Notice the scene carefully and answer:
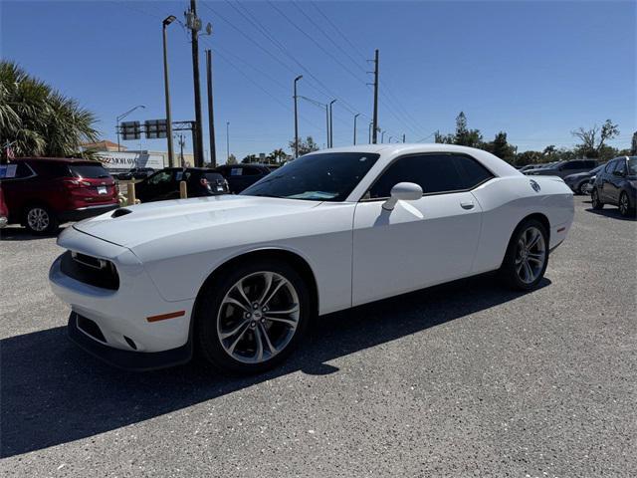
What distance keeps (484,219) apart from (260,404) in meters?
2.58

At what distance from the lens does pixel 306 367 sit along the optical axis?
2992 mm

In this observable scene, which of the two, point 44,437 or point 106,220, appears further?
point 106,220

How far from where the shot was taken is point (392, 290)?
3.47m

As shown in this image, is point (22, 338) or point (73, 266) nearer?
point (73, 266)

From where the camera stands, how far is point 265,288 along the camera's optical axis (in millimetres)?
2906

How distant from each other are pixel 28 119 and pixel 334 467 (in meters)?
15.1

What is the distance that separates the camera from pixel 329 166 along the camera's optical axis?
3859 mm

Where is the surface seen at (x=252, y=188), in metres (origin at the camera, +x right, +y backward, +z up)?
(-0.60, -4.11, 0.46)

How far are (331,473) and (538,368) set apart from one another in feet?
5.65

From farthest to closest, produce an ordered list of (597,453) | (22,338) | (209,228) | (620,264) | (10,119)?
1. (10,119)
2. (620,264)
3. (22,338)
4. (209,228)
5. (597,453)

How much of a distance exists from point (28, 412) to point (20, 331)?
149 cm

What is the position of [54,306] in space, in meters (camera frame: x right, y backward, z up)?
(-2.55, -4.35, -0.65)

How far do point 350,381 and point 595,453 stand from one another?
1.32m

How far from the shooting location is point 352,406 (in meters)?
2.55

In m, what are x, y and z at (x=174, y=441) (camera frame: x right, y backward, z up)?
(-0.72, -2.26, -1.02)

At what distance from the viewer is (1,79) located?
1304 centimetres

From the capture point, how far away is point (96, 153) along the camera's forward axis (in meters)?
16.3

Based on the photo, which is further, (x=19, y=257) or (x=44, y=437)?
(x=19, y=257)

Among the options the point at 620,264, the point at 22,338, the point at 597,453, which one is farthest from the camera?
the point at 620,264

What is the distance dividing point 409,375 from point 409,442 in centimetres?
70

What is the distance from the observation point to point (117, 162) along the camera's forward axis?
2717 inches

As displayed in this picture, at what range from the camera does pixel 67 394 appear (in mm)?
2711
